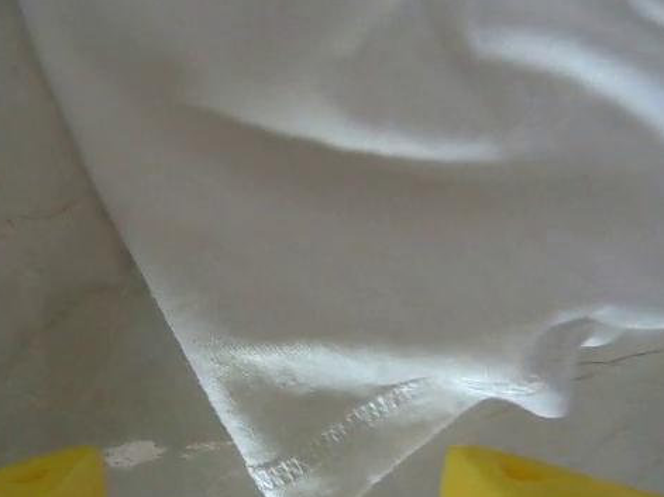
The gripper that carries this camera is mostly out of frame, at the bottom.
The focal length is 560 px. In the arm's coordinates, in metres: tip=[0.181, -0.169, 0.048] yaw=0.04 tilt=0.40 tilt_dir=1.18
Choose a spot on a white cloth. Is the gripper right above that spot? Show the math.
White cloth: at (406, 162)
Going straight down, the gripper lands at: (247, 411)
Offset right in the picture: about 0.036 m
Offset up in the picture: about 0.056 m
Picture right, in the arm's axes = (cos(yaw), sin(yaw)) = (cos(0.04), sin(0.04)) = (0.999, 0.040)
Picture up, in the arm's axes = (-sin(yaw), cos(yaw)) = (-0.040, 0.999)
Move = offset right * picture right + offset up * picture up = 0.036 * (0.999, 0.040) + 0.056 * (-0.040, 0.999) = (0.034, 0.057) m
New position = tip + move = (0.181, -0.169) + (0.034, 0.057) = (0.215, -0.112) m
Length of the move = sqrt(0.034^2 + 0.057^2) = 0.066 m
Lined up (within 0.02 m)? 0.066 >= 0.02, so no
